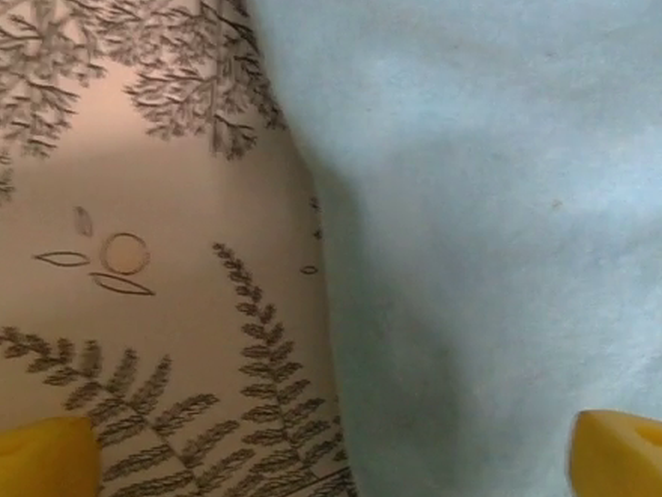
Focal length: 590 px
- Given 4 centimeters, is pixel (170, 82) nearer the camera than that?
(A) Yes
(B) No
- (B)
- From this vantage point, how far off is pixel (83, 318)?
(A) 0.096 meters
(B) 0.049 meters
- (A)
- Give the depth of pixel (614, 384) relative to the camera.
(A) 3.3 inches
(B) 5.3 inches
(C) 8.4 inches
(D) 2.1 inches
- (B)
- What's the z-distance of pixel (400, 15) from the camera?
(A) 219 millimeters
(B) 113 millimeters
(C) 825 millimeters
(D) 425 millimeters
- (B)
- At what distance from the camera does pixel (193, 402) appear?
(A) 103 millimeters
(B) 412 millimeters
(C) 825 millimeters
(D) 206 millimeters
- (A)
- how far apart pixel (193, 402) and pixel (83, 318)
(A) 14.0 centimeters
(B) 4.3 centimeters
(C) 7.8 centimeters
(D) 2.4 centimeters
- (D)
